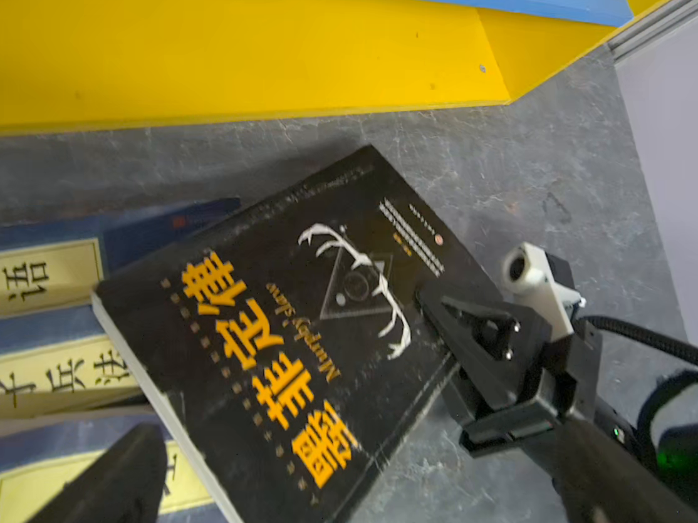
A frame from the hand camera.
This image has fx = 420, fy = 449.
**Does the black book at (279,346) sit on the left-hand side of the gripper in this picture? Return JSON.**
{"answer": true}

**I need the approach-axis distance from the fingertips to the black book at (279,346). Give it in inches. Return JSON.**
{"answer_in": 3.9}

